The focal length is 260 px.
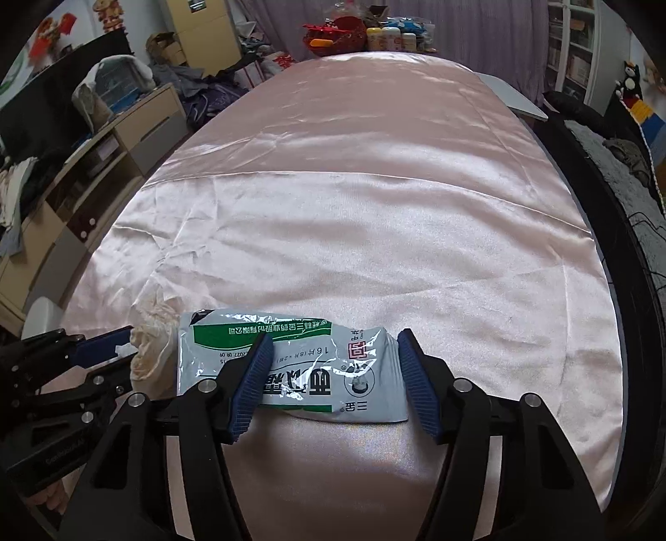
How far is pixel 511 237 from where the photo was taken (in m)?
0.14

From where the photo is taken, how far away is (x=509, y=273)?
0.13 metres

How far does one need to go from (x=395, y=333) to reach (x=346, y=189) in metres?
0.12

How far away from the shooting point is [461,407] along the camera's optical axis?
0.211 feet

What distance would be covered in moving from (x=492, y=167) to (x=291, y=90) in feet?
1.26

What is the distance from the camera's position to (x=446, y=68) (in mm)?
422

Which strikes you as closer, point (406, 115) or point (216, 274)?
point (216, 274)

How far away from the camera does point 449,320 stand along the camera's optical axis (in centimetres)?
12.5

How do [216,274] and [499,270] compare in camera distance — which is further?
[216,274]

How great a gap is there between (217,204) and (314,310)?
14.2cm

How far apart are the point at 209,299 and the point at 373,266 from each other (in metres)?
0.11

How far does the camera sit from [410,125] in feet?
0.80

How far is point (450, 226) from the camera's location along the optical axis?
0.513ft

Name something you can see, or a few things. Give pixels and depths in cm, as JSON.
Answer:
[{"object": "wrapper", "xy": [316, 366], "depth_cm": 10.3}]

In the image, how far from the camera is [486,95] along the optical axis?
313mm

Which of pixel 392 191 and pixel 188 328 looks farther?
pixel 392 191

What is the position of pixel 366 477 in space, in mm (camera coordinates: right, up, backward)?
(16, -92, -89)

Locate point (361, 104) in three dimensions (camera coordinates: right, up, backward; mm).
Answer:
(40, 232, -293)
